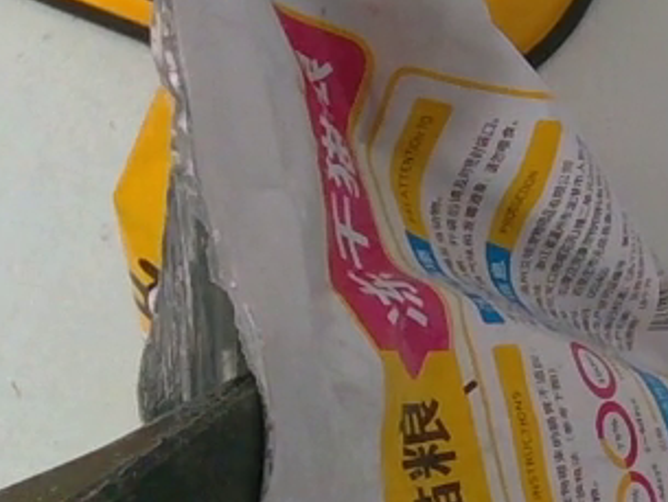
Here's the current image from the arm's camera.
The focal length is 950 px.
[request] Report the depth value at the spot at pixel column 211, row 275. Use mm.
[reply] 156mm
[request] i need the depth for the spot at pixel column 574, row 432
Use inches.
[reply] 9.1in
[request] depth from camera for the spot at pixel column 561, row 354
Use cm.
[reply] 24.5cm
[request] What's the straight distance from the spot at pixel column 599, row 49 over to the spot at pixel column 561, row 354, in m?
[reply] 0.244m
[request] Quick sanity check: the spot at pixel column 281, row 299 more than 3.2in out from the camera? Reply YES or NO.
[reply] YES
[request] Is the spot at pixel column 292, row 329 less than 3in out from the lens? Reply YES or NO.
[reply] NO
